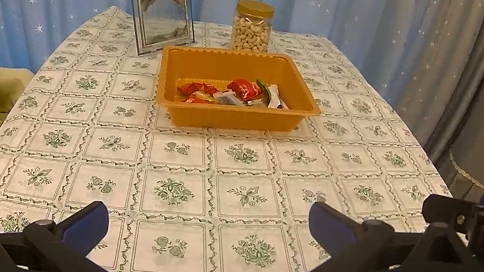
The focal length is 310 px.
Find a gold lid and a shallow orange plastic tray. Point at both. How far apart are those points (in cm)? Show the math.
Gold lid: pixel (250, 8), depth ≈ 69.3 cm
Shallow orange plastic tray: pixel (184, 65), depth ≈ 63.4 cm
Offset across the image ≈ 21.8 cm
Depth offset = 69.3 − 63.4 = 5.9 cm
Straight-line distance = √(offset across the image² + depth offset²) = √(21.8² + 5.9²) = 22.6 cm
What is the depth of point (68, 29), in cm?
100.9
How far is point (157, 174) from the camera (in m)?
0.433
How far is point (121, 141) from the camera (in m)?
0.477
